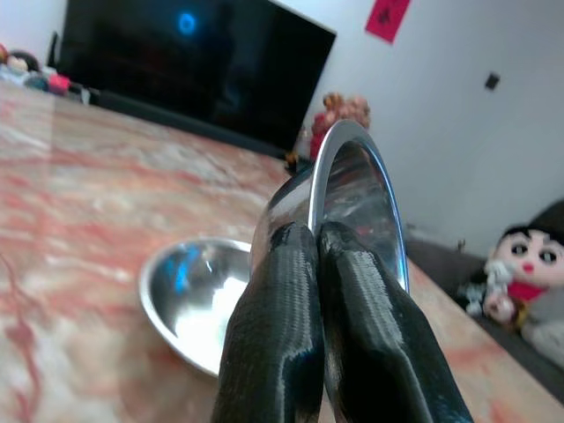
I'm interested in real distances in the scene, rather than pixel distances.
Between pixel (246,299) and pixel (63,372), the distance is 20.8 cm.
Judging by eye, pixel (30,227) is 32.8 cm from the camera.
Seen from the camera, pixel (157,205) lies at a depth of 46.2 cm.
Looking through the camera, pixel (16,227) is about 32.1 cm away.
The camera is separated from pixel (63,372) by 21.3 cm.
